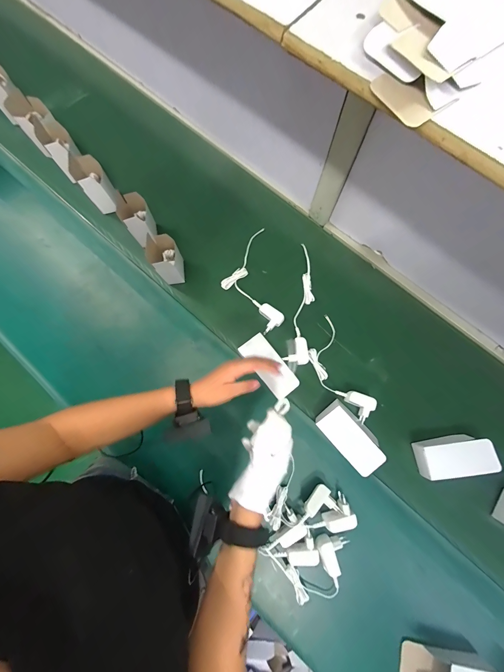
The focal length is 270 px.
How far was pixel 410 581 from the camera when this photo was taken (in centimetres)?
56.7

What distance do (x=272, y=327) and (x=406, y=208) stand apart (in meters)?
0.370

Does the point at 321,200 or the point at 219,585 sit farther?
the point at 321,200

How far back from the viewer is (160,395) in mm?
417

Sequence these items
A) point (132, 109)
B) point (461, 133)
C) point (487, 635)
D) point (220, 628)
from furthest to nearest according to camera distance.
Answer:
point (132, 109) → point (487, 635) → point (220, 628) → point (461, 133)

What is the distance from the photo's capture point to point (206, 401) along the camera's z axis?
0.425 m

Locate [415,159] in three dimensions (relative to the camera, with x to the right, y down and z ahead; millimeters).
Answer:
(295, -318, 494)

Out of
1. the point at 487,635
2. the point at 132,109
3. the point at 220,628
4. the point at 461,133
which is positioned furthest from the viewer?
the point at 132,109

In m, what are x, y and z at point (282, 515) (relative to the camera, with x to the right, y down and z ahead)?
(0.062, 0.361, 0.550)

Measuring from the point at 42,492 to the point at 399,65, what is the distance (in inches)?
22.18

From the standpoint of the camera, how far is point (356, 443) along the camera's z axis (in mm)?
562

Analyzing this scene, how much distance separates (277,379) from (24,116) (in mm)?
904

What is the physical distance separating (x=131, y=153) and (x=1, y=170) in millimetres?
358

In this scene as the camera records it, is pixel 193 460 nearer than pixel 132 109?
Yes

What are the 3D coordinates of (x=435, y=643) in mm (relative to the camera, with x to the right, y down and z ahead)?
(336, 564, 502)

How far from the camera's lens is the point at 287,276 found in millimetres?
685

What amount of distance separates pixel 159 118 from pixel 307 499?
105.6cm

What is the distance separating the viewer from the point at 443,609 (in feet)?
1.728

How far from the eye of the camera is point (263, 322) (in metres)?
0.640

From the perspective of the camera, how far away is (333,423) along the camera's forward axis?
1.860 ft

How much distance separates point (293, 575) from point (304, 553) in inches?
1.81

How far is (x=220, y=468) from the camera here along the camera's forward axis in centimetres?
57.4

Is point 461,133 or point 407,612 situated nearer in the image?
point 461,133
